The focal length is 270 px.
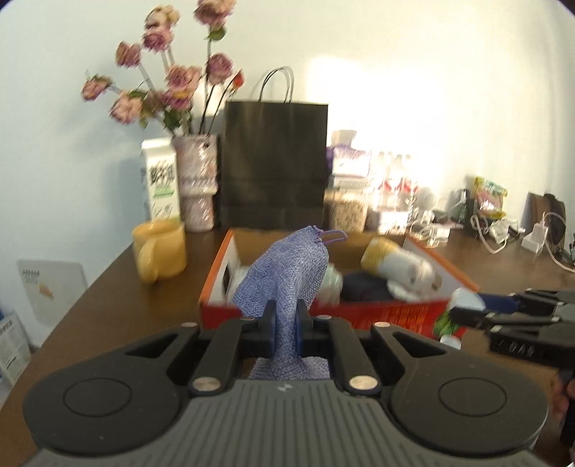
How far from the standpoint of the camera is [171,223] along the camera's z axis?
45.9 centimetres

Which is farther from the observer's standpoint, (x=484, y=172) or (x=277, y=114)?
(x=484, y=172)

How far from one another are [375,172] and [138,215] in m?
0.708

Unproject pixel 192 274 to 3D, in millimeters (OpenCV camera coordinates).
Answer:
(-158, 60, 437)

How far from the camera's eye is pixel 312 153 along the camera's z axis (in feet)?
2.009

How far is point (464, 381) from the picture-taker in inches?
1.99

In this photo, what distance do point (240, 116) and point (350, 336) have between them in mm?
606

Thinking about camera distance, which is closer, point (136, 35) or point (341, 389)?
point (341, 389)

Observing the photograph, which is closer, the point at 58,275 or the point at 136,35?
the point at 136,35

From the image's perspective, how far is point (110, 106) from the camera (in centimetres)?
60.3

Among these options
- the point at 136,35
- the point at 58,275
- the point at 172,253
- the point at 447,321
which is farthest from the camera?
the point at 58,275

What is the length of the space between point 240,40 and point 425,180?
71.1 centimetres

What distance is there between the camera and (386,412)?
0.048 m

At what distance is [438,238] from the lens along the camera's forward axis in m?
0.664

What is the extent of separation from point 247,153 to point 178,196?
0.656 ft

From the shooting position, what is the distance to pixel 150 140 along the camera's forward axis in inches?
20.78

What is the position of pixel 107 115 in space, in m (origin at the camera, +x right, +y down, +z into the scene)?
(-0.530, -0.371, 0.611)

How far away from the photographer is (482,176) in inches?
31.52

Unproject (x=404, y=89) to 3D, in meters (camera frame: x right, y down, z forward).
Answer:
(0.366, -0.462, 0.675)

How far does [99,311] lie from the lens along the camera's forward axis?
310 mm

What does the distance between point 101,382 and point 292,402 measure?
0.159 feet

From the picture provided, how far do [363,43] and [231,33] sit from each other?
38.5cm

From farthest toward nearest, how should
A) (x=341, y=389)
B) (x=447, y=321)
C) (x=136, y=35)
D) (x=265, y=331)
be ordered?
1. (x=136, y=35)
2. (x=447, y=321)
3. (x=265, y=331)
4. (x=341, y=389)
